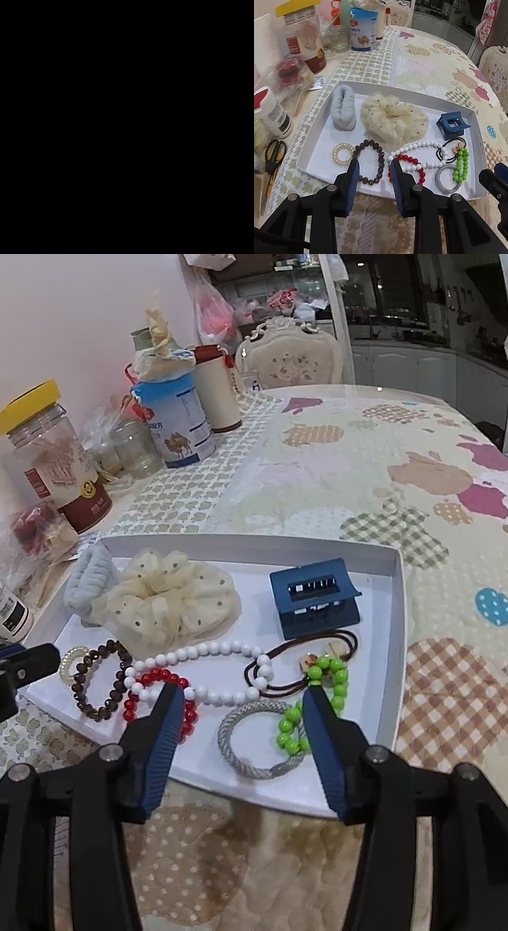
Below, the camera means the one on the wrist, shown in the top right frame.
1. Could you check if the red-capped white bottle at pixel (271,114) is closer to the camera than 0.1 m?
no
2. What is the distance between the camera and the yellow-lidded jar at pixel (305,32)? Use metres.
0.232 m
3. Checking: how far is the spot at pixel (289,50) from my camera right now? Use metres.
0.265 m
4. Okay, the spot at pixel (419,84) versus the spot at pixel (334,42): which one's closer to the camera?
the spot at pixel (419,84)
